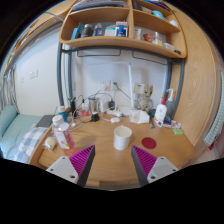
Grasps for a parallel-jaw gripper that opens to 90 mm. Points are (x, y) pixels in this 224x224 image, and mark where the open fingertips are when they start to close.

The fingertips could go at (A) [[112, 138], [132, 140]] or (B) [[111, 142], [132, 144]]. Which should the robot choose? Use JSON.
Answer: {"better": "A", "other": "slips"}

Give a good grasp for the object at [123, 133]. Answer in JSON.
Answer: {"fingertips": [[112, 134], [132, 137]]}

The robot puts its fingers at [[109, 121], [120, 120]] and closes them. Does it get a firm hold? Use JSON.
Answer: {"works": true}

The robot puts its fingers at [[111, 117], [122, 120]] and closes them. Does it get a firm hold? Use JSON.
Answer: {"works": false, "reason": "slips"}

